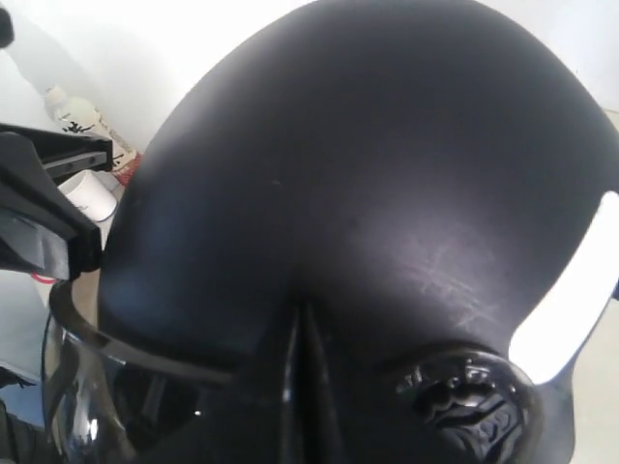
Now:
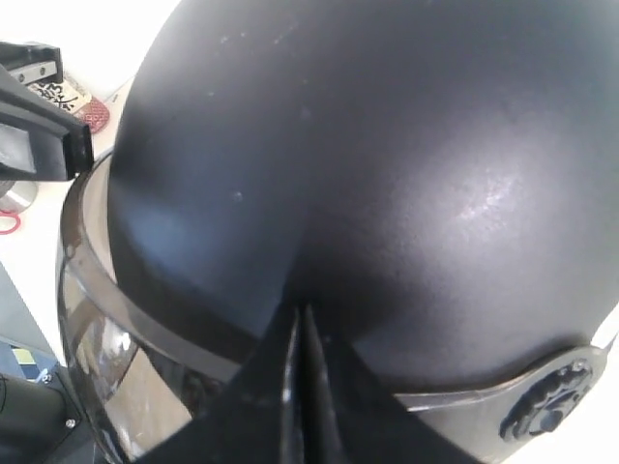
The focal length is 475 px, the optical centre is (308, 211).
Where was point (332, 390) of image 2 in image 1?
on the gripper
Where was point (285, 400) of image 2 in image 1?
on the gripper
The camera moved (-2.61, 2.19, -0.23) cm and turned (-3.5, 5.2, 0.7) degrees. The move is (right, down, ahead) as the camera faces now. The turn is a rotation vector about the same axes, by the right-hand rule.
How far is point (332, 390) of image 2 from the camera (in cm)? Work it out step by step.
Match in image 1: it moves with the camera, so can't triangulate
Depth by eye ≈ 7.9 cm
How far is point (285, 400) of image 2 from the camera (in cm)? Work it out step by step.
Match in image 1: it moves with the camera, so can't triangulate
Depth by eye ≈ 7.5 cm
